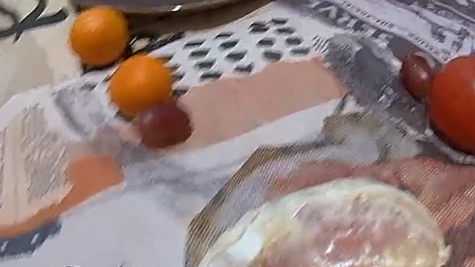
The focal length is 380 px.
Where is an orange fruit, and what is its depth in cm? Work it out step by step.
Pixel: (141, 80)
Opposite edges: (110, 97), (168, 69)
Apparent size = sqrt((168 - 110)^2 + (97 - 69)^2) = 64 px
Physical size ≈ 3.2 cm
Depth = focal length * physical size / apparent size = 380 * 3.2 / 64 = 19.0 cm
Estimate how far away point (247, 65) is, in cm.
20.5
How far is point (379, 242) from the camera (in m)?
0.12
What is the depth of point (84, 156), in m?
0.18
